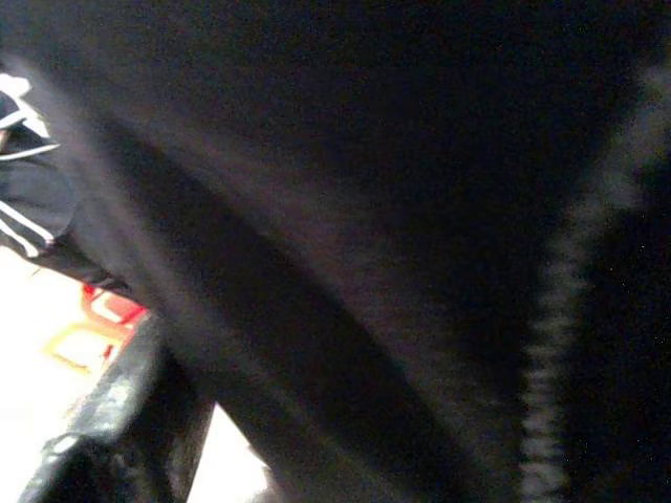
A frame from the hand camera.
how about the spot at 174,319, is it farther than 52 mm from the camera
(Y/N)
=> Y
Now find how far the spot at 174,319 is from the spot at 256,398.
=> 18 mm
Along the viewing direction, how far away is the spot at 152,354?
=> 66 mm
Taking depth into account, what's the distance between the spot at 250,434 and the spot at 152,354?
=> 20 mm
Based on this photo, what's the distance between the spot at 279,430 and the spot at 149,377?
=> 22 mm
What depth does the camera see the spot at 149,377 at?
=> 63 mm
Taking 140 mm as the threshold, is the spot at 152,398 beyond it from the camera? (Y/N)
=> N
